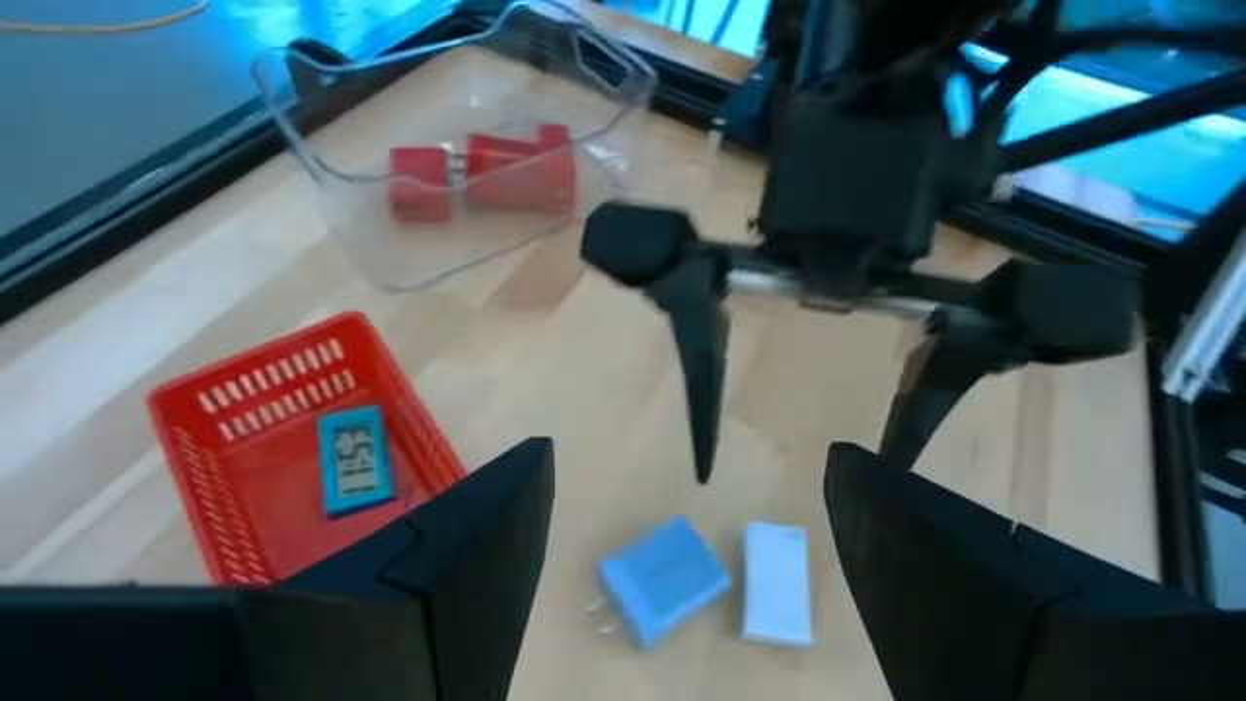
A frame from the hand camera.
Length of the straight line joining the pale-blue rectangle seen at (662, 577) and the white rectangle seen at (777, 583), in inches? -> 2.6 in
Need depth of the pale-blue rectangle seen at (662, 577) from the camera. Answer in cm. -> The depth is 32.2 cm.
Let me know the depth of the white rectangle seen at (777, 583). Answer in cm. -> Approximately 33.9 cm.
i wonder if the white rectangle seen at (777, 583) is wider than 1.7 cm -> yes
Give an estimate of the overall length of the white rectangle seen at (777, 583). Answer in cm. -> close to 6.4 cm
